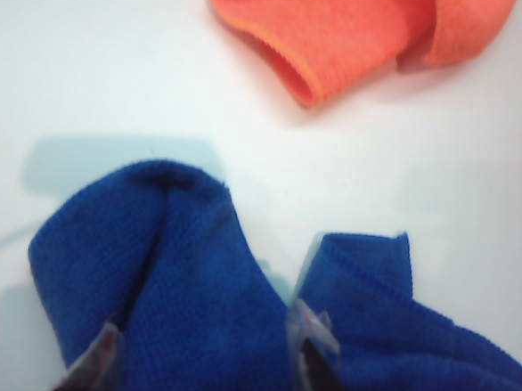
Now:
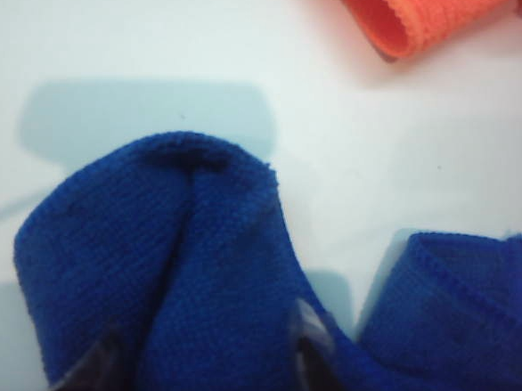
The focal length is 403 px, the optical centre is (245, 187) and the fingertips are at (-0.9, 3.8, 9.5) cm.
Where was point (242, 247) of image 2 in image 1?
[204, 245]
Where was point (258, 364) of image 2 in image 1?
[217, 328]
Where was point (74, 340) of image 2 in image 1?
[80, 315]
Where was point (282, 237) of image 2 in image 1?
[238, 238]
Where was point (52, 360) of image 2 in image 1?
[65, 330]
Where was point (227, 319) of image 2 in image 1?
[191, 297]
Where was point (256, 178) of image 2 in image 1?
[214, 194]
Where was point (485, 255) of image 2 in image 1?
[380, 249]
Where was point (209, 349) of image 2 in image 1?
[177, 318]
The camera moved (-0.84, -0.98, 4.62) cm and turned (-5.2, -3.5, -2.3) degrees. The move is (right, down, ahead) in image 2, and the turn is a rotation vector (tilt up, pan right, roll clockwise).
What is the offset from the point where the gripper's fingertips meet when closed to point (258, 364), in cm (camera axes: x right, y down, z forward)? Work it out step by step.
Same point in image 1: (217, 328)
Lens distortion: small
Without the rotation = (217, 328) rotated by (5.2, 3.5, 2.3) degrees = (237, 287)
Parallax in y = 287 − 364 = -77 px
Pixels from centre = 287 − 187 = 100 px
Depth = (focal length × move down − pixels from centre × move ahead) / parallax = (403 × (-0.98) − 100 × 4.62) / (-77) = (-394.94 − 462) / (-77) = -856.94 / (-77) = 11.1 cm
Right of the camera = (x − centre x) × depth / focal length = (258 − 245) × 11.1 / 403 = 0.4 cm
Down from the camera = (y − centre y) × depth / focal length = (364 − 187) × 11.1 / 403 = 4.9 cm
Offset = (right, down, depth) − fingertips = (0.4, 4.9, 11.1) − (-0.9, 3.8, 9.5) = (1.3, 1.1, 1.6) cm
If I closed now, would that point be between the fingertips? maybe
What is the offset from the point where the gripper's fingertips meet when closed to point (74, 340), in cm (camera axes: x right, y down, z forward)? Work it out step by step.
Same point in image 1: (80, 315)
Lens distortion: small
Without the rotation = (80, 315) rotated by (5.2, 3.5, 2.3) degrees = (107, 267)
Parallax in y = 267 − 340 = -73 px
Pixels from centre = 267 − 187 = 80 px
Depth = (focal length × move down − pixels from centre × move ahead) / parallax = (403 × (-0.98) − 80 × 4.62) / (-73) = (-394.94 − 369.6) / (-73) = -764.54 / (-73) = 10.5 cm
Right of the camera = (x − centre x) × depth / focal length = (74 − 245) × 10.5 / 403 = -4.5 cm
Down from the camera = (y − centre y) × depth / focal length = (340 − 187) × 10.5 / 403 = 4.0 cm
Offset = (right, down, depth) − fingertips = (-4.5, 4.0, 10.5) − (-0.9, 3.8, 9.5) = (-3.6, 0.2, 1.0) cm
If I closed now, would that point be between the fingertips? maybe
